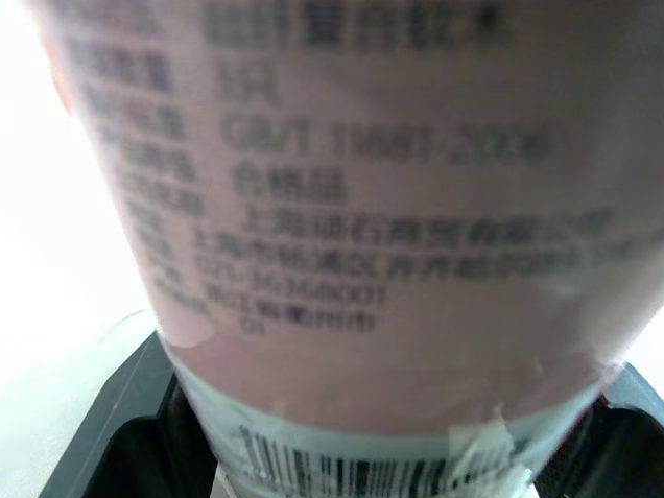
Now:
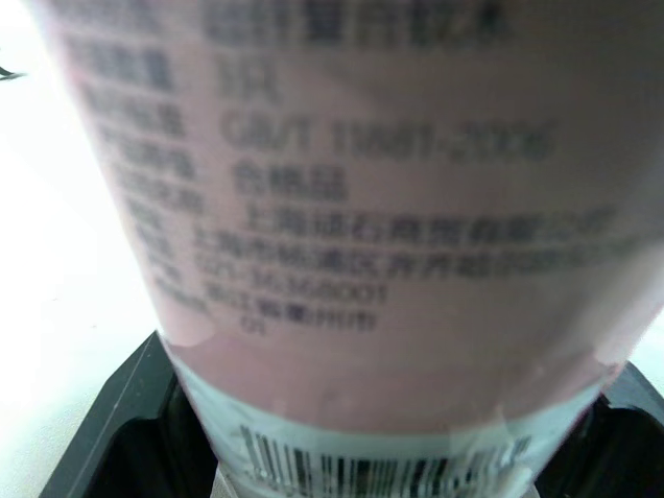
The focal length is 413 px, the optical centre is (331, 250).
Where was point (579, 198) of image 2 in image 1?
moved
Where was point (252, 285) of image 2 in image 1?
moved
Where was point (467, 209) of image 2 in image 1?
moved
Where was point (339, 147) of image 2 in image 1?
moved
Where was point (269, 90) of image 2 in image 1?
moved
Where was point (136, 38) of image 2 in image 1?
moved
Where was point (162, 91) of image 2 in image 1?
moved
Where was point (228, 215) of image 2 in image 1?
moved
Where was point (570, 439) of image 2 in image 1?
on the gripper
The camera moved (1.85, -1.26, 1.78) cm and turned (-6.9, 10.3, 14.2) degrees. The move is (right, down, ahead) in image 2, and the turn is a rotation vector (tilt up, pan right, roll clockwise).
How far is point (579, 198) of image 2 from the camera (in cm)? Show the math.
Same point in image 1: it moved, so can't triangulate
Depth by eye: about 4.2 cm
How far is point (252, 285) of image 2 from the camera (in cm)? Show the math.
Same point in image 1: it moved, so can't triangulate
Depth by eye: about 5.0 cm
